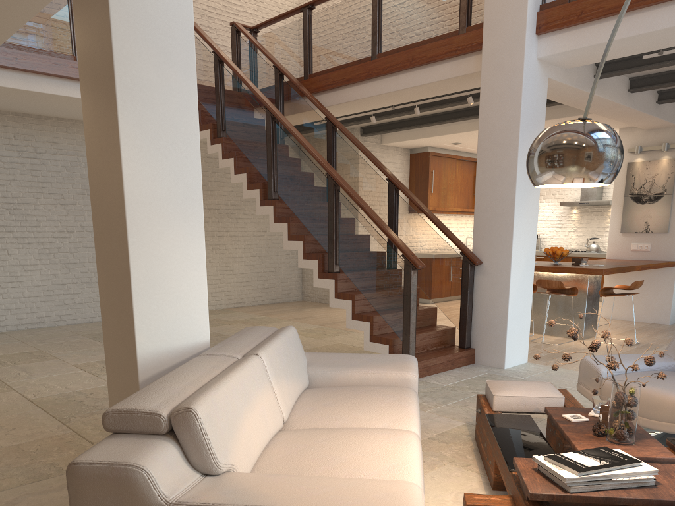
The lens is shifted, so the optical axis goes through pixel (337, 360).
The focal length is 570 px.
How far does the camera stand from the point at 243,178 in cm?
671

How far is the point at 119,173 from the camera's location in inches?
113

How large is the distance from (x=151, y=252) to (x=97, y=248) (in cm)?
43

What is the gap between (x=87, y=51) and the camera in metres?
2.93

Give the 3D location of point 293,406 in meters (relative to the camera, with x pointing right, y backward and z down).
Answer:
(-0.24, -3.09, 0.25)

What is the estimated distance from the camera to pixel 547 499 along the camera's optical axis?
2130 mm

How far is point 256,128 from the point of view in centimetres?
647

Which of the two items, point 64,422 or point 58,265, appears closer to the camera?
point 64,422

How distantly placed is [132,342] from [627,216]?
26.1 feet

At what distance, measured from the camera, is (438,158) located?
10.5m

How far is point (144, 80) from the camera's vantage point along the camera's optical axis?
2851 millimetres

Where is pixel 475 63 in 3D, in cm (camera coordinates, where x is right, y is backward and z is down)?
(136, -565, -292)

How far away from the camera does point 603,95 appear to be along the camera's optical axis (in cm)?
620

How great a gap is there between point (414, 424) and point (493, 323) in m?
3.15

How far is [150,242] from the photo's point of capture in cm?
301

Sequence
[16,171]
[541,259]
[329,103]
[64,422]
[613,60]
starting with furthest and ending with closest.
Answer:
[541,259] → [16,171] → [329,103] → [613,60] → [64,422]

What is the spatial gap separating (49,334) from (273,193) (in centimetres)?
370

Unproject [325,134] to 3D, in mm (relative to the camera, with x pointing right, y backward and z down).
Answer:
(-139, -6937, -2721)

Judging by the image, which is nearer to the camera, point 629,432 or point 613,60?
point 629,432

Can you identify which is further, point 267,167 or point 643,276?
point 643,276

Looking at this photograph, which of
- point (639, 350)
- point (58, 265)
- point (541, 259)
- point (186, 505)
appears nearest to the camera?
point (186, 505)

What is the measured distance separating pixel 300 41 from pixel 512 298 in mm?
4554

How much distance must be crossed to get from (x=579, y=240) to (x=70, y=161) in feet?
31.3
